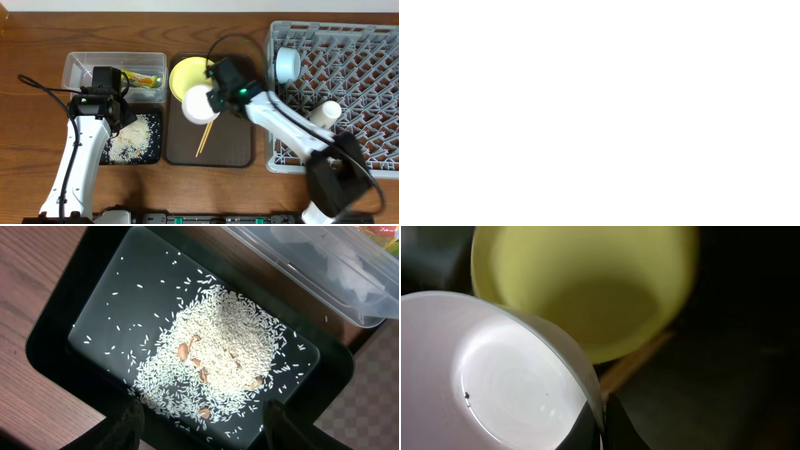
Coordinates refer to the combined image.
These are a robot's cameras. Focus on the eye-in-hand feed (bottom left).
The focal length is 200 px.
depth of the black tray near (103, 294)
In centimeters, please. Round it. Estimated at 22 centimeters.
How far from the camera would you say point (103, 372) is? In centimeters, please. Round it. Looks like 23 centimeters.
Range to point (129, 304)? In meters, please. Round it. Estimated at 0.22 meters.
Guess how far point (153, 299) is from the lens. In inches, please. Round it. Roughly 9 inches.
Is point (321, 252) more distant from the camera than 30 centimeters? no
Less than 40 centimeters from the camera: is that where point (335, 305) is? yes
